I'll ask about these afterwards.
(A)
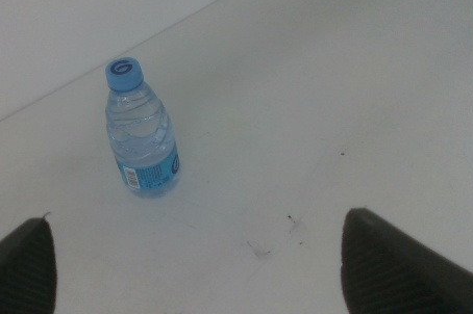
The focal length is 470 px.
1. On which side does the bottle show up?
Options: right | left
left
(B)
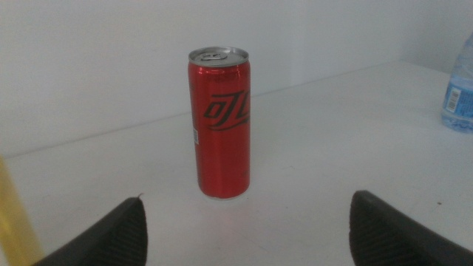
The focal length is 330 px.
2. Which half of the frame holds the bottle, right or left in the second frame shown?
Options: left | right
right
